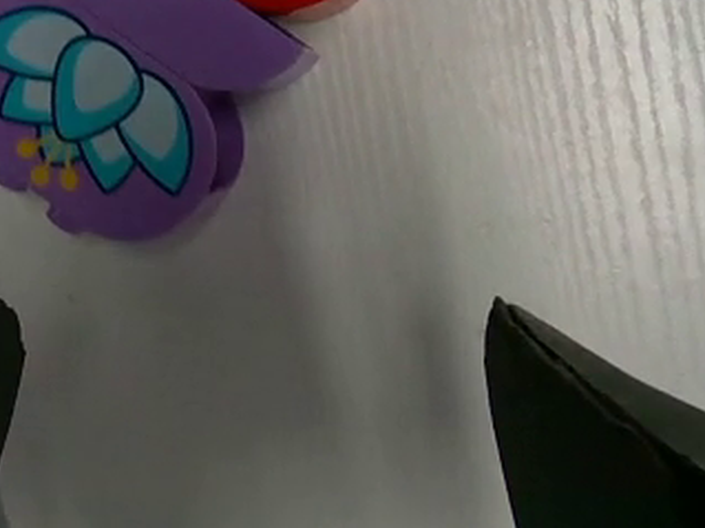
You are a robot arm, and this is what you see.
pixel (160, 16) z-depth	17.0 centimeters
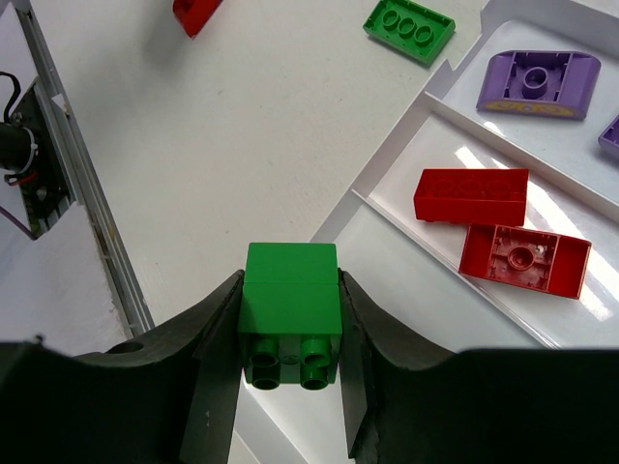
pixel (256, 33) z-depth	36.8 centimeters
